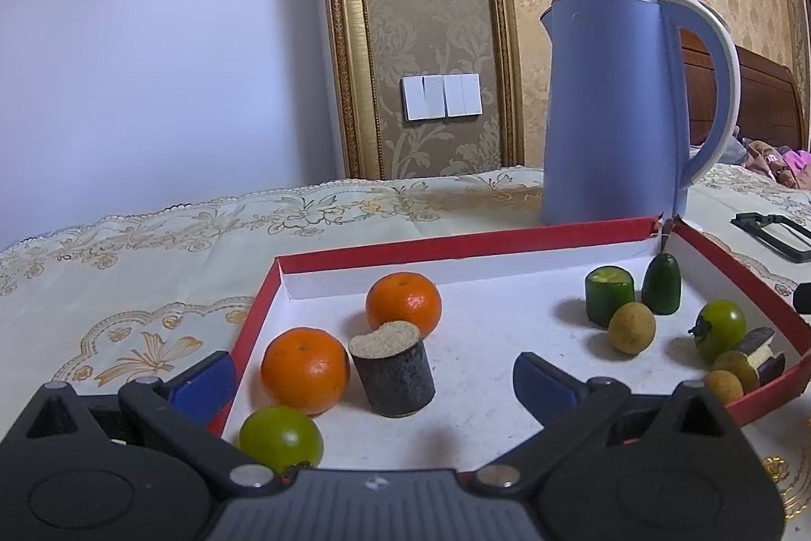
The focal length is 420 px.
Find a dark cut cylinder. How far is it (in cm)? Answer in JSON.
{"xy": [389, 358], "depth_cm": 18.3}
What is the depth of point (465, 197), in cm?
49.5
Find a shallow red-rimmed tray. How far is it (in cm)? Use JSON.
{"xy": [511, 289], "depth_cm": 28.4}
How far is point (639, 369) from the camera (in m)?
0.194
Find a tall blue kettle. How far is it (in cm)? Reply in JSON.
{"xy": [618, 159], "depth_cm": 31.3}
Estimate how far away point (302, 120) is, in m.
0.861
